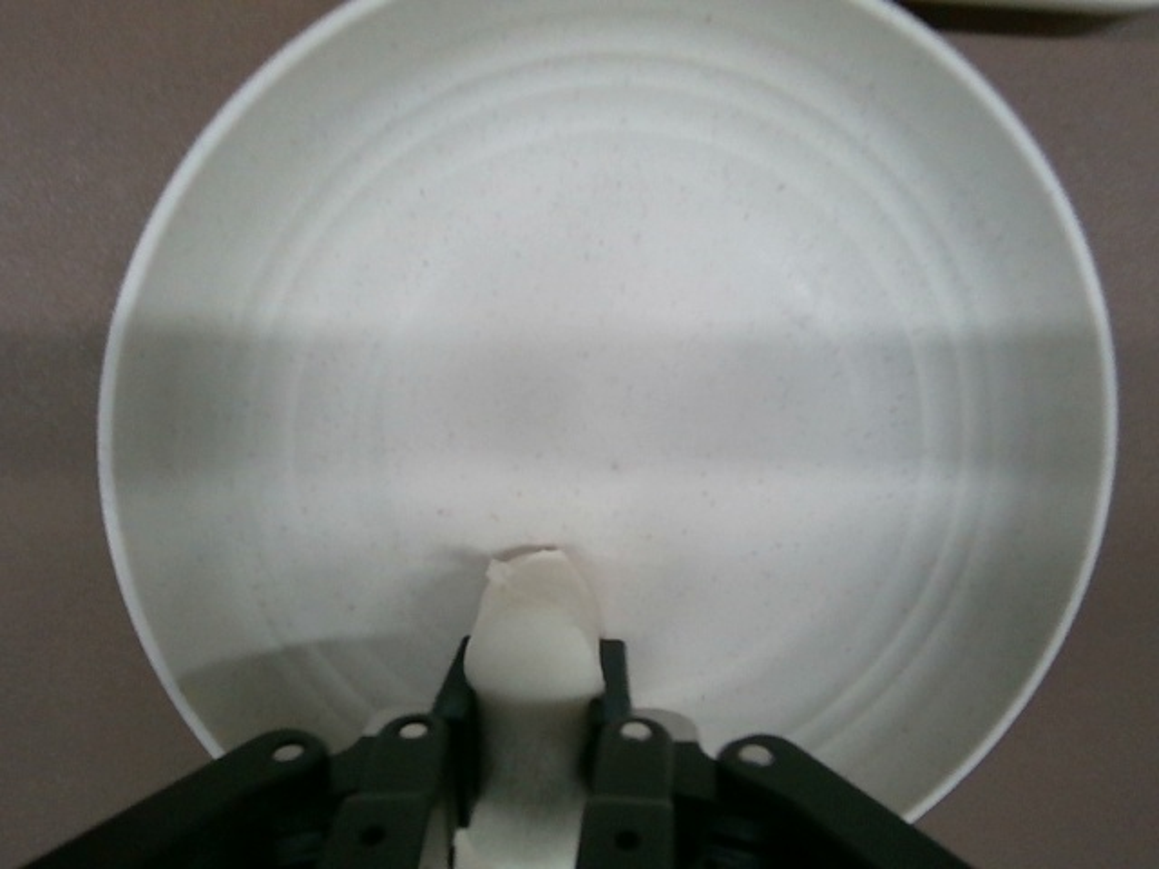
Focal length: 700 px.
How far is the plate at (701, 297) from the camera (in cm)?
13.8
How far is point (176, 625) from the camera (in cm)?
13.6
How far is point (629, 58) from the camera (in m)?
0.136
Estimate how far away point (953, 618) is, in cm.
16.5
